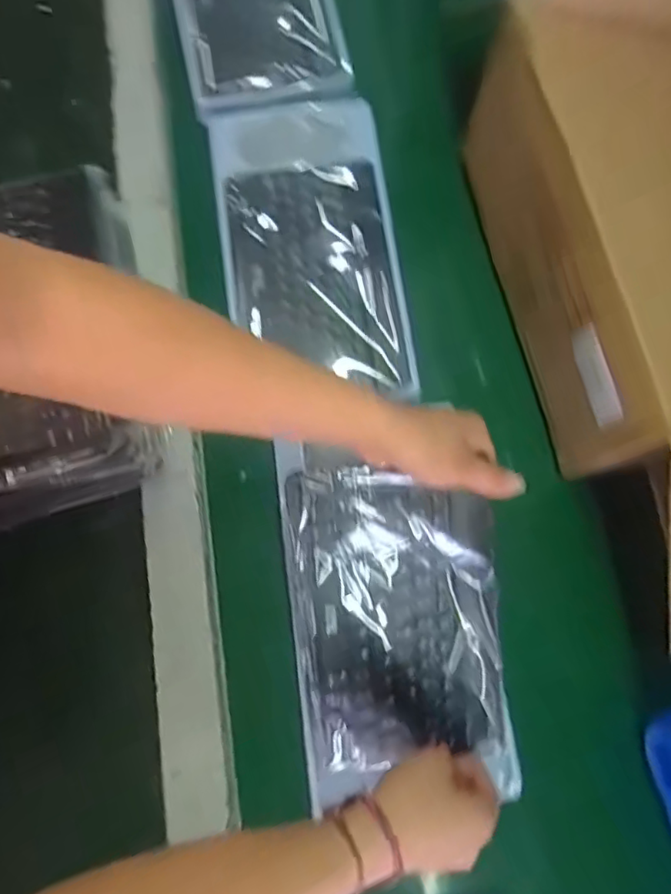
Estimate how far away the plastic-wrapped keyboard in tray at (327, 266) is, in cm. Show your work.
Edge pixels: (339, 97), (390, 398)
True span ≈ 29.6 cm
Span in pixels = √((390 − 339)² + (398 − 97)²) = 305 px
Focal length ≈ 600 px
Depth = focal length × true span / span in pixels = 600 × 29.6 / 305 = 58.2 cm
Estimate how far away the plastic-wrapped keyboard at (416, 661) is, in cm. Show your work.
Edge pixels: (311, 467), (345, 802)
True span ≈ 25.6 cm
Span in pixels = √((345 − 311)² + (802 − 467)²) = 337 px
Depth = focal length × true span / span in pixels = 600 × 25.6 / 337 = 45.6 cm
